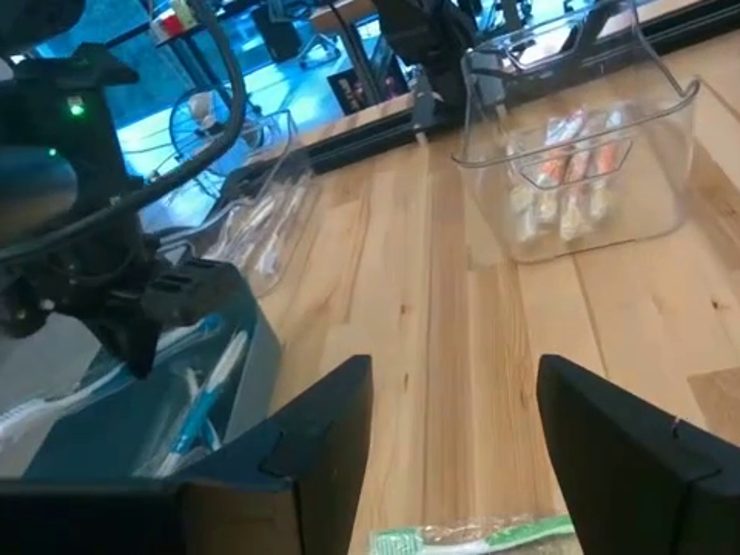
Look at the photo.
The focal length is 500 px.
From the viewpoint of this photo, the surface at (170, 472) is 15 inches away.
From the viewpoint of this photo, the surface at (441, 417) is 13 inches away.
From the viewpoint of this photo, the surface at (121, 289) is 13 inches away.
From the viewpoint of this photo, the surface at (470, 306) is 16 inches away.
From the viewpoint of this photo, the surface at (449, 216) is 20 inches away.
